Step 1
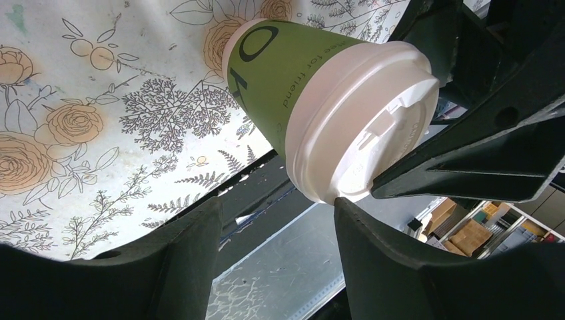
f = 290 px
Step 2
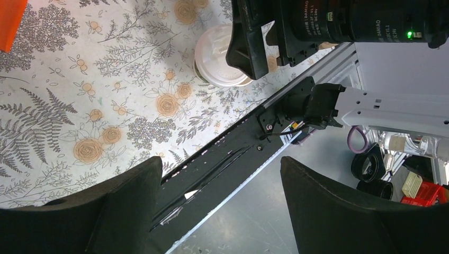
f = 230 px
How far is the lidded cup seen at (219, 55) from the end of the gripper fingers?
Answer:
0.219 m
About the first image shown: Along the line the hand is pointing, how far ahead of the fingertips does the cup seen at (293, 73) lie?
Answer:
0.036 m
